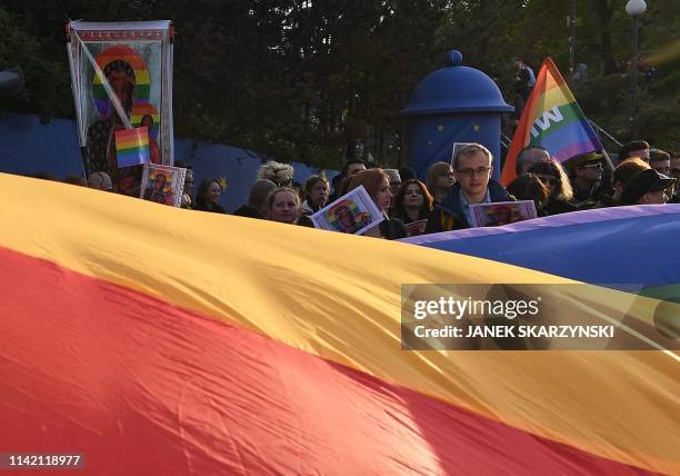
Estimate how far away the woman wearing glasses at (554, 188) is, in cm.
609.8
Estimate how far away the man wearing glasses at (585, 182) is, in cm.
713.7
